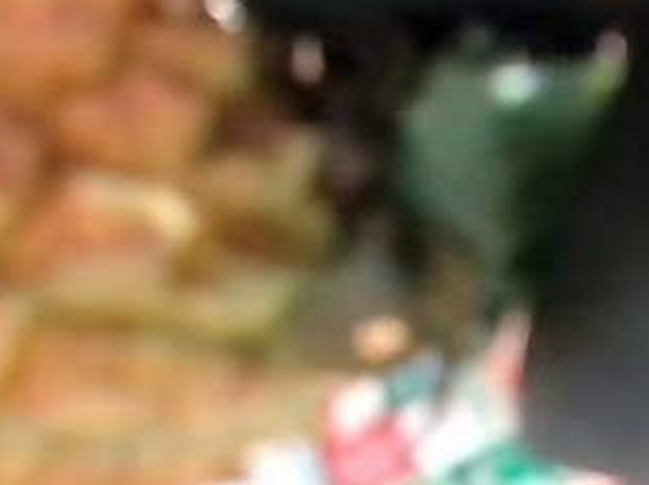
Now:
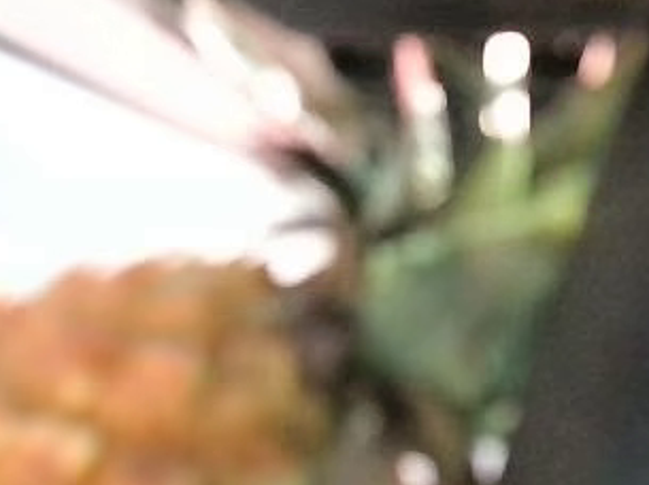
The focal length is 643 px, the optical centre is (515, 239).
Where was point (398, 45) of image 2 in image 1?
moved
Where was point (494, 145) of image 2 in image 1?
out of view
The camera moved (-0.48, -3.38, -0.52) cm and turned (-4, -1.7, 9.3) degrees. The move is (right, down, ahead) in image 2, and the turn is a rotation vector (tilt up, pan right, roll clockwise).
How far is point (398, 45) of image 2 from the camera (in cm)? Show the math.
Same point in image 1: it moved, so can't triangulate
Estimated depth ≈ 6.7 cm
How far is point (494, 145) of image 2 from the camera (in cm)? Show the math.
Same point in image 1: out of view, so can't triangulate
Estimated depth ≈ 10.8 cm
